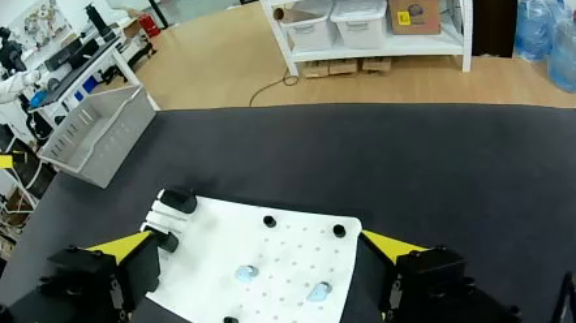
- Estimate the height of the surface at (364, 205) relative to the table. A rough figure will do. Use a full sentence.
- Measured up from the table, the surface at (364, 205) is at 0 cm.
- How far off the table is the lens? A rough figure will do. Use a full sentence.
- The lens's height over the table is 27 cm.
